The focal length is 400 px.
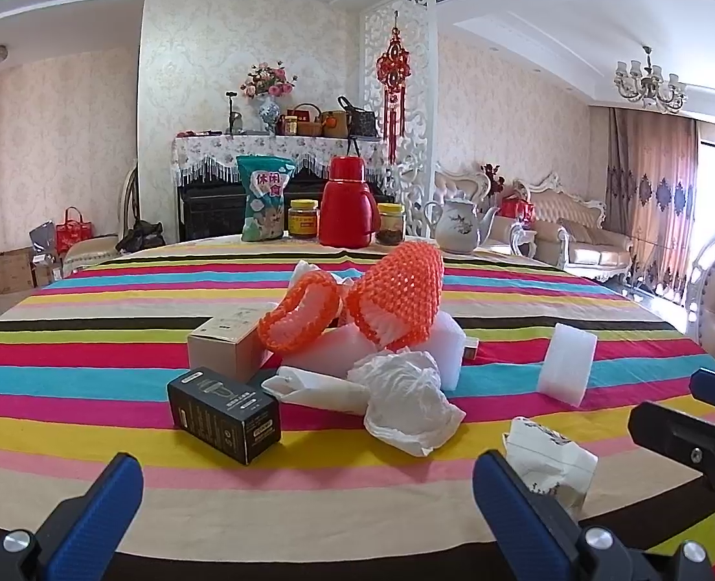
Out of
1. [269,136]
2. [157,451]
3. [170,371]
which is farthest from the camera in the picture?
[269,136]

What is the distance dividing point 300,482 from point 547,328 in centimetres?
46.7

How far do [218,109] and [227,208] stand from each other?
878 millimetres

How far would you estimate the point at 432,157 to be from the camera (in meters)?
2.54

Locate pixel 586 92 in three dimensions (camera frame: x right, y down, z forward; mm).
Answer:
(3037, -2659, 4137)

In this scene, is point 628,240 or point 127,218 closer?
point 127,218

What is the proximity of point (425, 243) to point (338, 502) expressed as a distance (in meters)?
0.26

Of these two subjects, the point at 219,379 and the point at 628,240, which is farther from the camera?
the point at 628,240

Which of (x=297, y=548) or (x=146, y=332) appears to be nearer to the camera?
(x=297, y=548)

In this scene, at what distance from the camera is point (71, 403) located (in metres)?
0.29

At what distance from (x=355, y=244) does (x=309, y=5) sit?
2.88 m

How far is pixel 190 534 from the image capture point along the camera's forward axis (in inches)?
7.26

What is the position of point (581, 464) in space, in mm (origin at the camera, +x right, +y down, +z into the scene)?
(139, 98, 198)

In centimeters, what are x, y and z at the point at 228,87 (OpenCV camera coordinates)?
(-89.9, -155.6, 261.0)

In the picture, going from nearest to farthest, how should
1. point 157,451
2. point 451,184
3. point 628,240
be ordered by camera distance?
point 157,451, point 451,184, point 628,240

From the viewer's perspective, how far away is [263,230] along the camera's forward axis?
3.391 feet

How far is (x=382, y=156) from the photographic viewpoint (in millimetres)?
2956

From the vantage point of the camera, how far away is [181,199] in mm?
2319

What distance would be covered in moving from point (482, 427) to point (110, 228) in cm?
416.3

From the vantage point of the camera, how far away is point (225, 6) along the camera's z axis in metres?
2.41

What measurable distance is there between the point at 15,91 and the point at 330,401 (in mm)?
4665

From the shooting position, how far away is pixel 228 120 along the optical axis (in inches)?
103.47

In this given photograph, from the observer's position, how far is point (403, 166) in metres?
2.84
